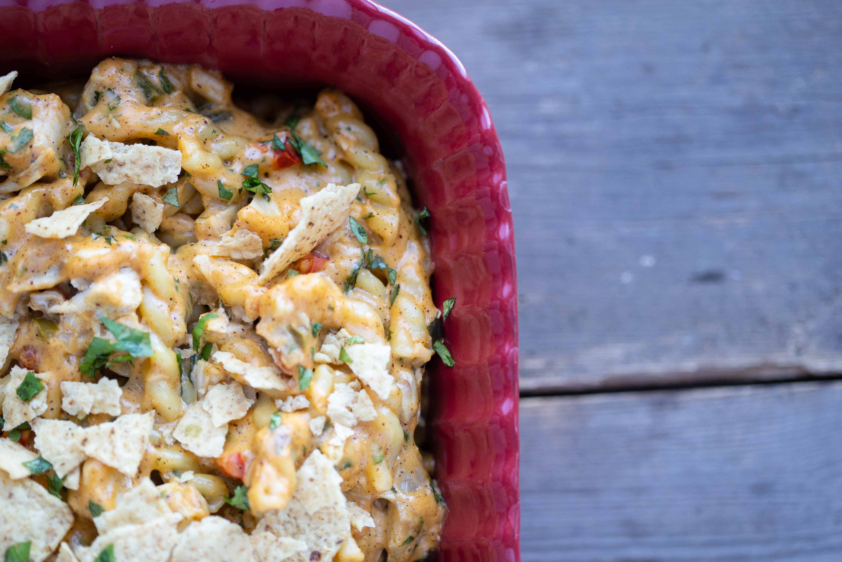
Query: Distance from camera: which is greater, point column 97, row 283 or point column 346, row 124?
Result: The more distant is point column 346, row 124.
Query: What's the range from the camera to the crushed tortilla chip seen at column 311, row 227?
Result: The camera is 9.4 inches from the crushed tortilla chip seen at column 311, row 227.
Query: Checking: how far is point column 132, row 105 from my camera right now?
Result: Depth: 9.7 inches.
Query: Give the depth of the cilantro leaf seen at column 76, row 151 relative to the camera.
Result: Its depth is about 9.5 inches.
